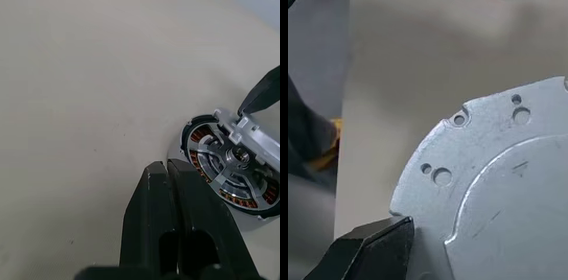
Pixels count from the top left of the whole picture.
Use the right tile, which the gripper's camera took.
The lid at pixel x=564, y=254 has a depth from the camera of 3.6 in.
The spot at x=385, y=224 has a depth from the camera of 3.7 in.
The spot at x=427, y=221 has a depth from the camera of 3.9 in.
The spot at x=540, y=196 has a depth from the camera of 3.7 in.
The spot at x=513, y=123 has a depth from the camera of 4.0 in.
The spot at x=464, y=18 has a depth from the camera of 9.3 in.
